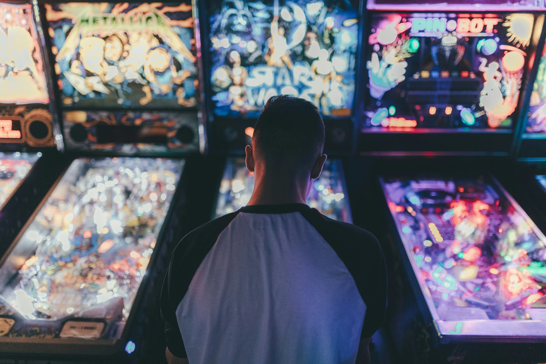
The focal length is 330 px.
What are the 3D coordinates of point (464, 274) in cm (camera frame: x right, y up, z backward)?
(101, -49, -173)

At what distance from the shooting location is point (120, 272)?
1777 millimetres

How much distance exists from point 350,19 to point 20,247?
231cm

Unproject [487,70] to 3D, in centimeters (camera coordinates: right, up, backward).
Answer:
(134, 70, -205)

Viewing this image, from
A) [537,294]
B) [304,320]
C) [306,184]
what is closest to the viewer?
[304,320]

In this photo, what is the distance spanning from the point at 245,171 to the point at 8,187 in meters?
1.51

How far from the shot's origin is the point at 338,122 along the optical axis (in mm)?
2180

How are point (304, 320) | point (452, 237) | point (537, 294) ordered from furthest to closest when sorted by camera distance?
point (452, 237) > point (537, 294) > point (304, 320)

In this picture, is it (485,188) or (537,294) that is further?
(485,188)

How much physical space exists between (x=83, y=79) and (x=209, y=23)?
91 cm

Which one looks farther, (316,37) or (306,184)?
(316,37)

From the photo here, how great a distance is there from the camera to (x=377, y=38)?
2.02m

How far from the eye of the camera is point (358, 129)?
2152 millimetres

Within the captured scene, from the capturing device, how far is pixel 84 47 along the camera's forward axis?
2.09m

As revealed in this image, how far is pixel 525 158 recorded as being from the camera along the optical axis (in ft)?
7.05

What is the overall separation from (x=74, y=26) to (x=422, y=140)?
2.33 meters

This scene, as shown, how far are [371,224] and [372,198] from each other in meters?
0.19

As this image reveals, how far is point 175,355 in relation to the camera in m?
1.02

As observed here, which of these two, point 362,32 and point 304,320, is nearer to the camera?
point 304,320

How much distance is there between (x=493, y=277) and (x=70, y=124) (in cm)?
269

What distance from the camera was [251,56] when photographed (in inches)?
83.0

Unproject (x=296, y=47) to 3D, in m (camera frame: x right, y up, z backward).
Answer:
(0.15, 0.85, -2.08)

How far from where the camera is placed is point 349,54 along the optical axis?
208 cm
